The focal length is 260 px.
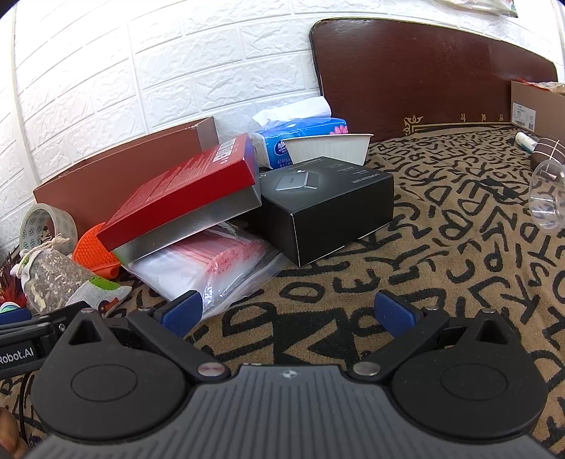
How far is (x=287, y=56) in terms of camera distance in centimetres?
38.8

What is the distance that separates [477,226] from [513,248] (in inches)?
1.69

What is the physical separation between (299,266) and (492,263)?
0.14m

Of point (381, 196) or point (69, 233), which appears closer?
point (381, 196)

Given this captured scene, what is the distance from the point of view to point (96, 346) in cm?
5.4

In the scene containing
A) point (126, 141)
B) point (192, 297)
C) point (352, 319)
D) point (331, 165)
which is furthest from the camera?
point (126, 141)

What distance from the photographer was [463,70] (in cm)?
40.1

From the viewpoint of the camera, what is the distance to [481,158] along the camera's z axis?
309mm

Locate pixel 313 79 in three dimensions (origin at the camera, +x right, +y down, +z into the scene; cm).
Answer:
(4.2, -26.4, 41.3)

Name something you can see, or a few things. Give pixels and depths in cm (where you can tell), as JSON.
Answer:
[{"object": "plastic bag pack", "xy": [208, 265], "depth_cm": 16.7}, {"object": "tissue pack", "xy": [275, 139]}, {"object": "white tray", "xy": [328, 147], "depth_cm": 30.0}, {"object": "dark headboard", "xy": [423, 82], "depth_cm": 41.3}, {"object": "black box", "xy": [328, 208], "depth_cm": 17.7}, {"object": "clear cup", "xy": [547, 198]}]

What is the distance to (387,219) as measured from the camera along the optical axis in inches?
8.47

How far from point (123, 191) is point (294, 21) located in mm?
389

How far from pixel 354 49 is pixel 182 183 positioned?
40.1 centimetres

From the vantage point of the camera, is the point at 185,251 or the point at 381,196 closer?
the point at 185,251

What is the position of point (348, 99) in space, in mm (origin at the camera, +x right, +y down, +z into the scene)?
(105, -230, 422)

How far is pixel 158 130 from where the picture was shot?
1.348ft

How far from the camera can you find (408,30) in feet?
1.18

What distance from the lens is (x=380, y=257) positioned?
0.18 metres
